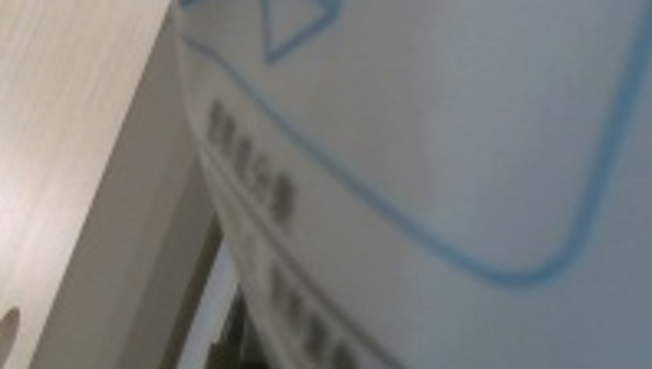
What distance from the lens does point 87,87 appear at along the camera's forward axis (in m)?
0.408

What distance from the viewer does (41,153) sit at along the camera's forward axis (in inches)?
14.38

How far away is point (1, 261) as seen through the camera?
353 millimetres

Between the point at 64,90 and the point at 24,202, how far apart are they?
0.202ft

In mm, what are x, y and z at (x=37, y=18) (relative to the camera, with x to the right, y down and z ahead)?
(-125, -71, 312)

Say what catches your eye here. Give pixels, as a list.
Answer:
- carton (627,192)

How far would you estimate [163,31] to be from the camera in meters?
0.556

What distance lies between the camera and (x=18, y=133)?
32.5cm

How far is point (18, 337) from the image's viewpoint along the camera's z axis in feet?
1.352

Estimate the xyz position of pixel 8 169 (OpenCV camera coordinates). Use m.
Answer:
(-0.146, -0.007, 0.326)

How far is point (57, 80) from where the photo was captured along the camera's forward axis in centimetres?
35.8

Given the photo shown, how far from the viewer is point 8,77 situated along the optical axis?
298 mm
